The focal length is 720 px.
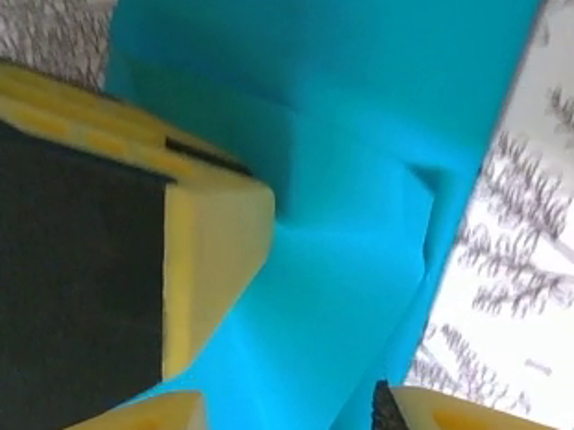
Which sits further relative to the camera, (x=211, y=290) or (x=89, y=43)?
(x=89, y=43)

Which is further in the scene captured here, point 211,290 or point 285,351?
point 285,351

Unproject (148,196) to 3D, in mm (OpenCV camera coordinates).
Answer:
(-21, -3, 112)

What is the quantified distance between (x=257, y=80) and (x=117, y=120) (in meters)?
0.03

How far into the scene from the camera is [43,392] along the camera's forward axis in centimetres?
11.8

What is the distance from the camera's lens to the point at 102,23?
174 millimetres

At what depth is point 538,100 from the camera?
0.12 metres

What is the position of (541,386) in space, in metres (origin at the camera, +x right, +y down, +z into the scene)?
(0.047, 0.031, 0.136)

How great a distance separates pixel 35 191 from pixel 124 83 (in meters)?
0.07

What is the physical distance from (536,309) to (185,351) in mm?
63

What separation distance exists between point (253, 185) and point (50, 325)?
0.153ft

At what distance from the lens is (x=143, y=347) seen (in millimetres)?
121

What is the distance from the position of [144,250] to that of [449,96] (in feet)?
0.20

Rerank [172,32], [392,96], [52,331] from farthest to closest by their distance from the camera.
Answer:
1. [172,32]
2. [392,96]
3. [52,331]

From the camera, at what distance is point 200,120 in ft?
0.53

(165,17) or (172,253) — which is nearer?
(172,253)

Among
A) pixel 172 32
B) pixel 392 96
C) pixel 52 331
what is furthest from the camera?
pixel 172 32

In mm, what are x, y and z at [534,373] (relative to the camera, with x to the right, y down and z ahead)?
(46, 29, 136)

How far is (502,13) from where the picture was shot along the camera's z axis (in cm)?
12.2

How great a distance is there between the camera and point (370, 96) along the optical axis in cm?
14.0

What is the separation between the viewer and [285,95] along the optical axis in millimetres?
150

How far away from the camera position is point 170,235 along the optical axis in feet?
0.38

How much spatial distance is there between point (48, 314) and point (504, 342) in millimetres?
82
